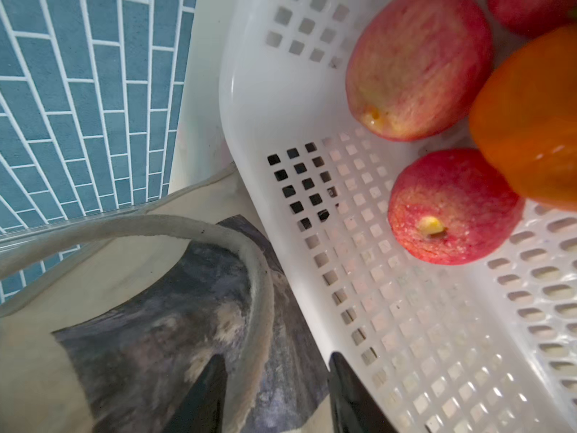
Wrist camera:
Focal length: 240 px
three-part gripper move to the white basket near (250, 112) (inches; use signs: + is right and down and forward): -0.4, -3.1, 3.9
end effector tip to the apples distance (inches): 4.0
